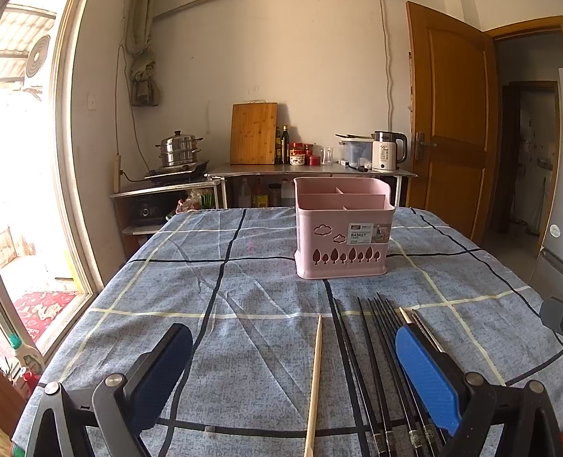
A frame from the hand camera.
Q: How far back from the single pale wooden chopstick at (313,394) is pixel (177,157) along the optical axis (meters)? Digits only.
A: 1.23
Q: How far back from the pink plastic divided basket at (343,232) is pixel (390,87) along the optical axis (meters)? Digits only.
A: 1.19
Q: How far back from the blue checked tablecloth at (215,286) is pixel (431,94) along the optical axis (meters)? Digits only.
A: 0.87
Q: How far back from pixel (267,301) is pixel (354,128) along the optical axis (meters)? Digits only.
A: 1.34
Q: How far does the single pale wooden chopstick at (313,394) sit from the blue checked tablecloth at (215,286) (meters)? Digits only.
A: 0.22
